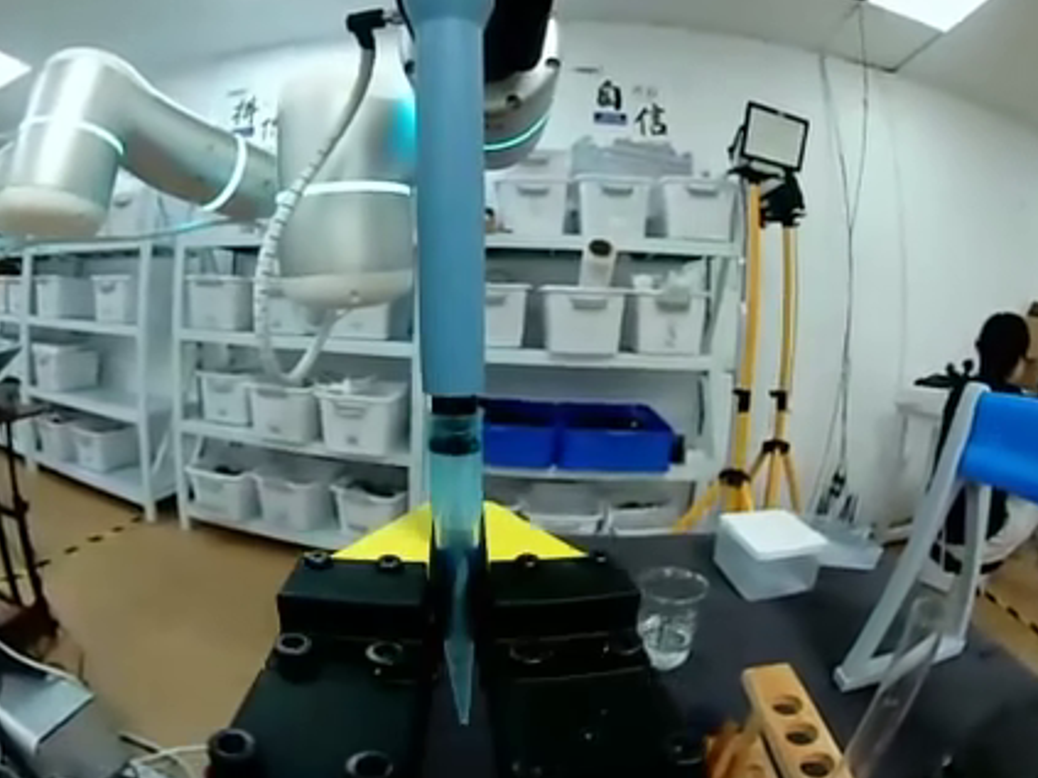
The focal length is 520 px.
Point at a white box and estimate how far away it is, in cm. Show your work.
Pixel: (585, 320)
Edges: (546, 319), (622, 323)
Apparent span = sqrt((622 - 546)^2 + (323 - 319)^2) = 76 px
Physical span ≈ 26.6 cm
Distance = focal length * physical span / apparent span = 520 * 26.6 / 76 = 182.0 cm
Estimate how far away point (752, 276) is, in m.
1.60
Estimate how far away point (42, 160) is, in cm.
33.4
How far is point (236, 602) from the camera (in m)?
1.57
